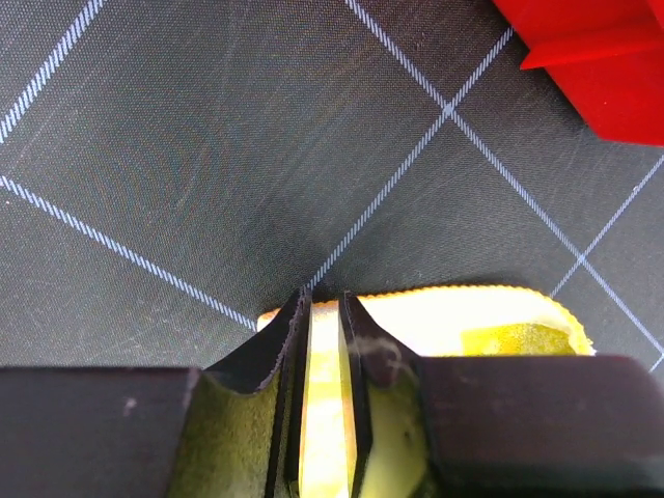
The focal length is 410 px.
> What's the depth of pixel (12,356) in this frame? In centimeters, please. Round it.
approx. 13 centimeters
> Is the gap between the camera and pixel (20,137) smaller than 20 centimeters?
yes
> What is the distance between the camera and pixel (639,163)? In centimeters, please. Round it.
approx. 19 centimeters
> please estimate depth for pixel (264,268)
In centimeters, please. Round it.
approx. 15 centimeters
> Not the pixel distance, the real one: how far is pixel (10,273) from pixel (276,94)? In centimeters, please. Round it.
approx. 10 centimeters
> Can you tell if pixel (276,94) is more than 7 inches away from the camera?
no
